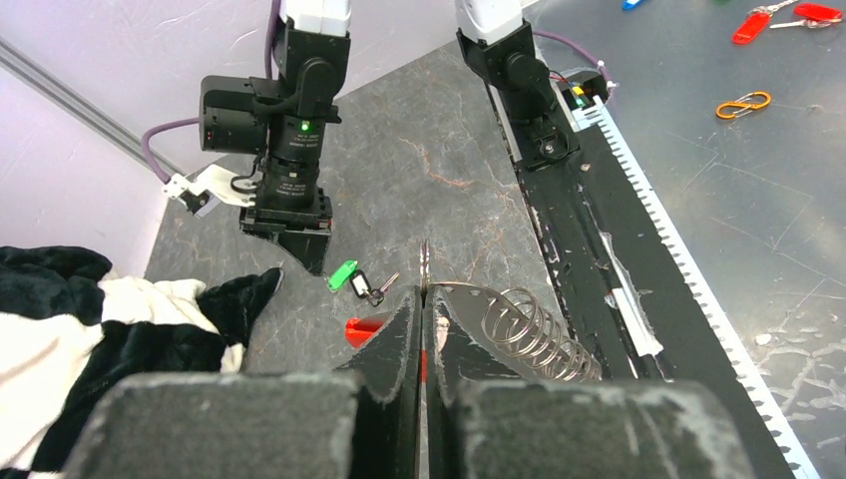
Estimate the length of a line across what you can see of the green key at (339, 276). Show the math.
Physical size ≈ 5.1 cm
Edges: (329, 287), (355, 261)
Size in the image = √((355 - 329)² + (287 - 261)²) = 37 px
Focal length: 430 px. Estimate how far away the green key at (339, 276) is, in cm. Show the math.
Distance = focal length × physical size / size in the image = 430 × 5.1 / 37 = 59.3 cm
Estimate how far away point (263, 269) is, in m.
0.67
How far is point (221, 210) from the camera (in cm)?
80.8
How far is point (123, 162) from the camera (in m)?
0.89
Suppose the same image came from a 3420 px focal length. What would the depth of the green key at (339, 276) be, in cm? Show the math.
Distance = focal length × physical size / size in the image = 3420 × 5.1 / 37 = 471.4 cm
